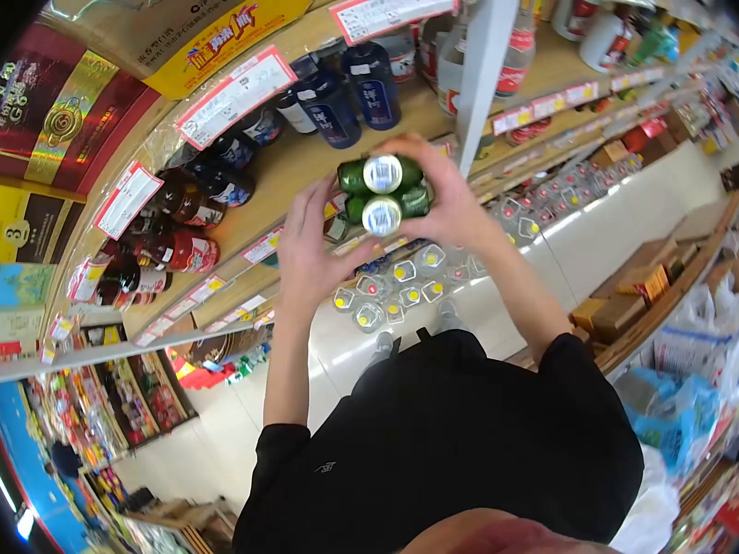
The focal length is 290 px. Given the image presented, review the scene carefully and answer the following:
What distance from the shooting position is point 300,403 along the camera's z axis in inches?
16.44

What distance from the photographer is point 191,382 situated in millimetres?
1381

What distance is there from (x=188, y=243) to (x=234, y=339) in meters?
0.837

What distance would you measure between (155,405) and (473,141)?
9.173 ft

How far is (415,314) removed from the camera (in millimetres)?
1486

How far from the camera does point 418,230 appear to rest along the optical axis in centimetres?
29.8

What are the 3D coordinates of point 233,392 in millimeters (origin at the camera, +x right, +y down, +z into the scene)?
(-938, 779, 1684)

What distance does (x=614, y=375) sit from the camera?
0.719m

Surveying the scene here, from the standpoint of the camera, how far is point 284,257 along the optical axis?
34.8 cm

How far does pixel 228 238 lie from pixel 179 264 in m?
0.105

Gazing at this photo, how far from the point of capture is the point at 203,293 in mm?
500

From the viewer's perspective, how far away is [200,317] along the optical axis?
0.830 meters

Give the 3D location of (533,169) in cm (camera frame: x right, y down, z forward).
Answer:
(63.3, -42.6, 92.5)

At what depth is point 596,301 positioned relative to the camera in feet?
4.184

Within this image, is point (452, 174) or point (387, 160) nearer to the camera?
point (387, 160)

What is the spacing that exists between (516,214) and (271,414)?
1.361m

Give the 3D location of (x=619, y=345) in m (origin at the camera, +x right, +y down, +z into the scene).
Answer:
(0.986, 0.268, 0.780)

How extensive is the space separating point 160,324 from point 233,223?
315mm

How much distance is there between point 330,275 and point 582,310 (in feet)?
5.423
